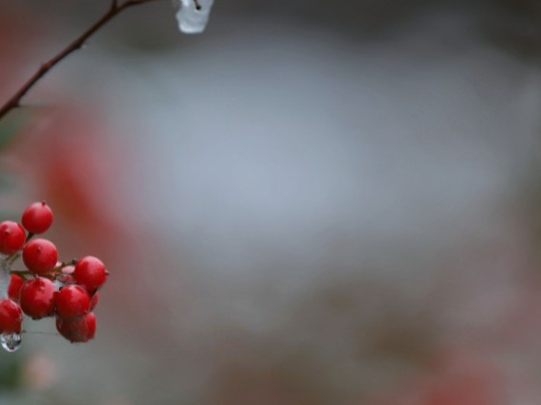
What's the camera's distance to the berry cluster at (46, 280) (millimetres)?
338 mm
